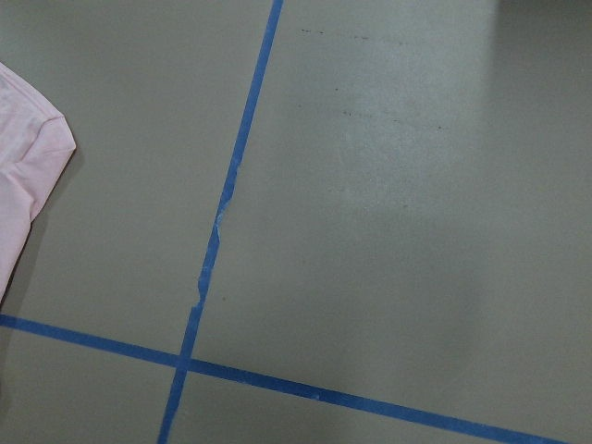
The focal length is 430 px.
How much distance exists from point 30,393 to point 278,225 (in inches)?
9.91

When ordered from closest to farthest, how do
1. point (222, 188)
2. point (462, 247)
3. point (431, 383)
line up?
point (431, 383), point (462, 247), point (222, 188)

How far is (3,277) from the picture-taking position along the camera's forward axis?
0.37 m

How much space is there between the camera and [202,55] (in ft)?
1.38

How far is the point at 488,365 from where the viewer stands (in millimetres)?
336

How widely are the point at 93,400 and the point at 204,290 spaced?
12.5 cm

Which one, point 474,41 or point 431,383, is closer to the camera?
point 431,383

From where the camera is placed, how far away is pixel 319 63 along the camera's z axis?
408 mm

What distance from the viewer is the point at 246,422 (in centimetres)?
33.9

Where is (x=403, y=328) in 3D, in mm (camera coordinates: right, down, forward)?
(86, 88, 347)

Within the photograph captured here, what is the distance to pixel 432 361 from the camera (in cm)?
33.9

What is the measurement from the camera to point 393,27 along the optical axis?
1.349ft

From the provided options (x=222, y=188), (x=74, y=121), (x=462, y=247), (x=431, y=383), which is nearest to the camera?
(x=431, y=383)

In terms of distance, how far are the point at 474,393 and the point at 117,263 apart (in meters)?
0.31

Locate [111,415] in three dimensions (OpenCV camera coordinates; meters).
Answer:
(-0.151, 0.159, 0.347)

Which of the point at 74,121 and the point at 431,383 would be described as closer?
the point at 431,383

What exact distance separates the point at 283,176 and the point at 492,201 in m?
0.18

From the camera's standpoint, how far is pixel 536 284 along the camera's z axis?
34.7 cm

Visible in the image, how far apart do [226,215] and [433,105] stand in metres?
0.21

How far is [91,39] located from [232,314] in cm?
31.5

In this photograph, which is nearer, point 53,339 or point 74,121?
point 53,339

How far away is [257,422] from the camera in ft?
1.11

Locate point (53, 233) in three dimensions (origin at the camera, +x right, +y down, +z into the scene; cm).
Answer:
(-22.2, 1.2, 38.9)
